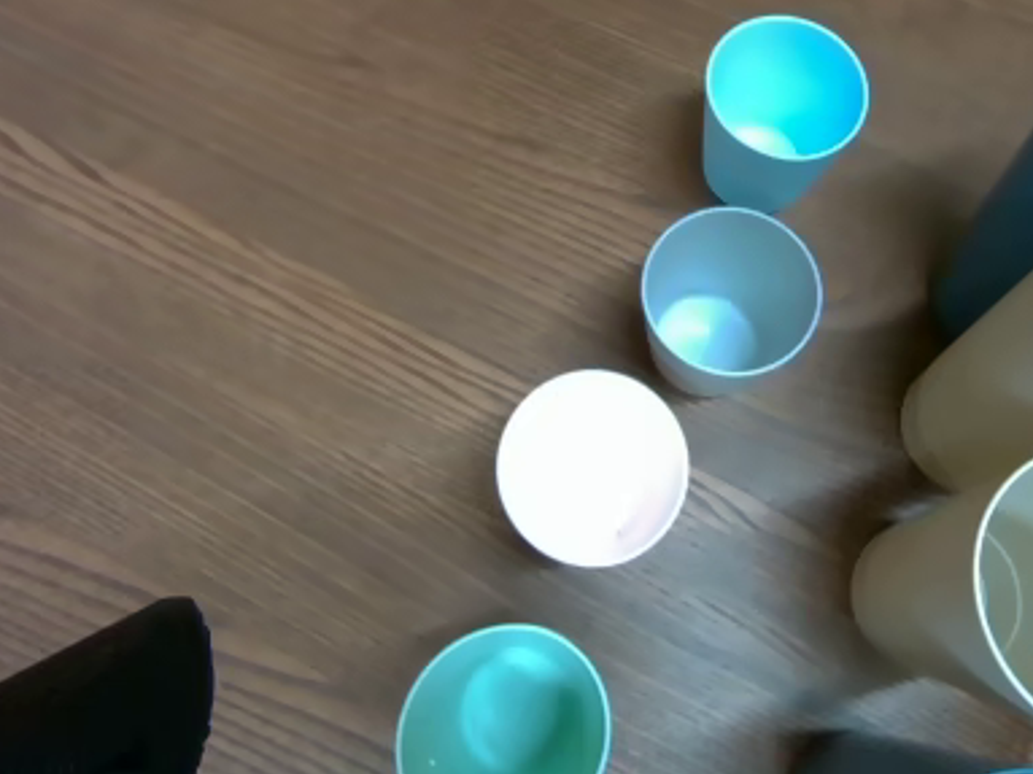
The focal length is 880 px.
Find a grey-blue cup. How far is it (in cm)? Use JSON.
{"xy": [732, 289], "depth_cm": 43.9}
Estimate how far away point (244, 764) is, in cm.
37.8
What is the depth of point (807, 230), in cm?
47.6
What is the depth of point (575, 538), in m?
0.34
